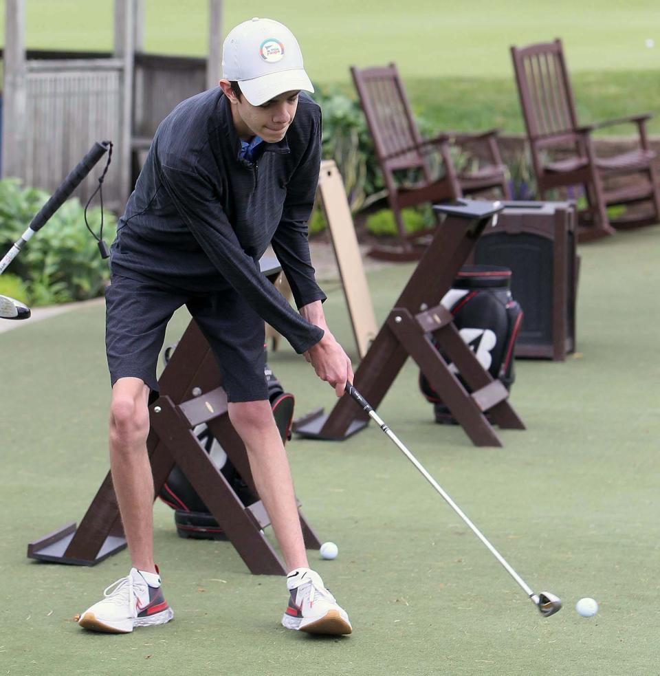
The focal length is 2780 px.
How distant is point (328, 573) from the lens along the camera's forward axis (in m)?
8.54

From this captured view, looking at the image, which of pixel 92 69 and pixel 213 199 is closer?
pixel 213 199

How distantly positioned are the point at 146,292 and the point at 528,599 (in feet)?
4.72

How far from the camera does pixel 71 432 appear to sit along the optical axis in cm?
1241

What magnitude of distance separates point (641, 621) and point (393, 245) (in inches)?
731

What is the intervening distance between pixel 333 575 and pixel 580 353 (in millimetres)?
7655

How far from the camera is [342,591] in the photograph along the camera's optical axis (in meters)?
8.22

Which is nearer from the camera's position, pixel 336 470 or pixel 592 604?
pixel 592 604

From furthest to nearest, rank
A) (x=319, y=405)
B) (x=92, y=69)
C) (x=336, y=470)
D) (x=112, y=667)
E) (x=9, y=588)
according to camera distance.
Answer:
(x=92, y=69) → (x=319, y=405) → (x=336, y=470) → (x=9, y=588) → (x=112, y=667)

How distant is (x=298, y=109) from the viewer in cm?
735

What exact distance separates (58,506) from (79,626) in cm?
253

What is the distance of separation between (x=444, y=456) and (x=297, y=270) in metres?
3.77

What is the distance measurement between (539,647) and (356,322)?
7578mm

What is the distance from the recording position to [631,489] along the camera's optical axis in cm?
1040

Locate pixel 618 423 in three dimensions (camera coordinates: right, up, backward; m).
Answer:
(1.31, -0.39, -12.59)

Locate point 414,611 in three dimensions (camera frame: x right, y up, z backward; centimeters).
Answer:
(24, -77, -782)

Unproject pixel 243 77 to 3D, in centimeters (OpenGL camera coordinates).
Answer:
(-21, 64, -678)

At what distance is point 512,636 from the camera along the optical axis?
7.40 meters

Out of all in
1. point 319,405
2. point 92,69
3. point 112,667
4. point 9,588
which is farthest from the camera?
point 92,69

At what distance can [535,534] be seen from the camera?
9273 millimetres

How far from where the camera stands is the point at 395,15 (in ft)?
156

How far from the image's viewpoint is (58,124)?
76.2ft

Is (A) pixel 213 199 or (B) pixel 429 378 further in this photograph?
(B) pixel 429 378
